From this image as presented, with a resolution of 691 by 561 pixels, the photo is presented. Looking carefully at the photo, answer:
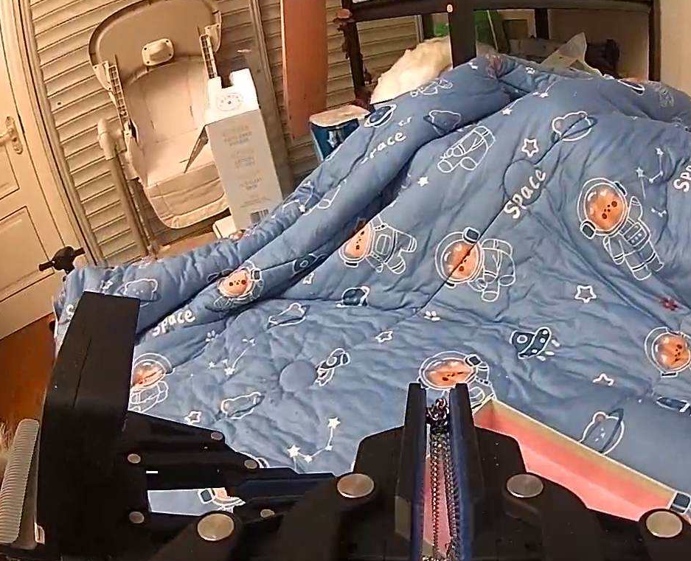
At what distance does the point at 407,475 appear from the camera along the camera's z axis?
8.4 centimetres

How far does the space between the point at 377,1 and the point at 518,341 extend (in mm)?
871

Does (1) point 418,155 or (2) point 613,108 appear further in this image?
(1) point 418,155

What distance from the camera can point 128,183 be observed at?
147.4cm

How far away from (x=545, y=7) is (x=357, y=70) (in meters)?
0.544

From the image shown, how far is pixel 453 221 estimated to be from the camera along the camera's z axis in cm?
56.6

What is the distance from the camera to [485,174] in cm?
53.8

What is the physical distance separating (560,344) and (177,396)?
1.595ft

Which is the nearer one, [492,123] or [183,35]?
[492,123]

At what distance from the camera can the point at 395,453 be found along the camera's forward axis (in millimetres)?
93

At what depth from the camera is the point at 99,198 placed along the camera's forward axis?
5.158ft

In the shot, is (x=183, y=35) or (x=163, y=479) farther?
(x=183, y=35)

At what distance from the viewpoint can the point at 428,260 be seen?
23.27 inches

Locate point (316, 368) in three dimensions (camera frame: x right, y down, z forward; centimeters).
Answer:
(-3.9, 10.9, 56.0)

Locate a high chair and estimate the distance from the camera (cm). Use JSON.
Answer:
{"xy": [170, 113], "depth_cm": 149.8}

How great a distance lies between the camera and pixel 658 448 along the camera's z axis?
12.62 inches

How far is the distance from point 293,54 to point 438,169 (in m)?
0.591

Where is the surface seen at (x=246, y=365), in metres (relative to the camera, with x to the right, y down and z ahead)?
(-0.133, 0.110, 0.583)
